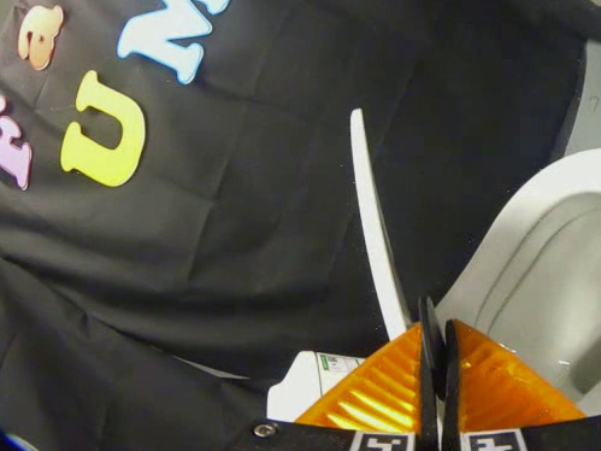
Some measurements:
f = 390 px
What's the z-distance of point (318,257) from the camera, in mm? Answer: 1140 mm
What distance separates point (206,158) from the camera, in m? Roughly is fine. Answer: 1.05 m
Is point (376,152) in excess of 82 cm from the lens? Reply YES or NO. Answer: YES
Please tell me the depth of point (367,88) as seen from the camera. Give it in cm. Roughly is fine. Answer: 99 cm
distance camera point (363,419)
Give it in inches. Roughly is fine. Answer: 4 in
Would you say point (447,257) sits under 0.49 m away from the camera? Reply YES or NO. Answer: NO
